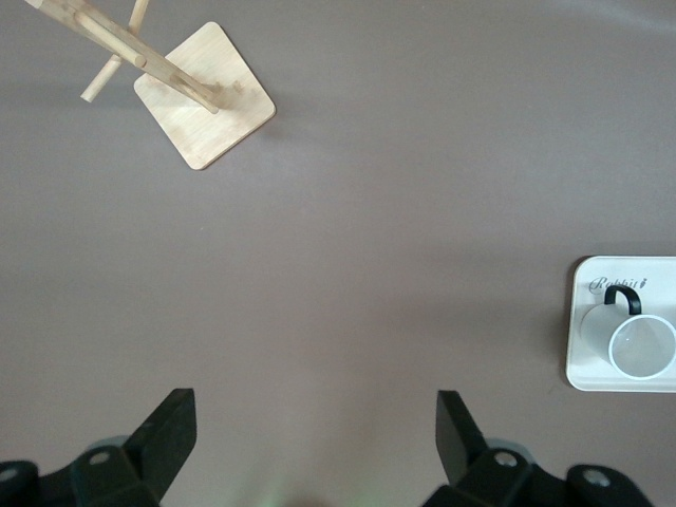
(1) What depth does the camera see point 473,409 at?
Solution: 0.677 m
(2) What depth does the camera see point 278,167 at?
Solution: 0.630 m
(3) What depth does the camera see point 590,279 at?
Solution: 0.635 m
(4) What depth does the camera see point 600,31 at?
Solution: 0.585 m
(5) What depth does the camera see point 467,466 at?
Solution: 0.112 m
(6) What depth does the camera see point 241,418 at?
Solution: 0.694 m
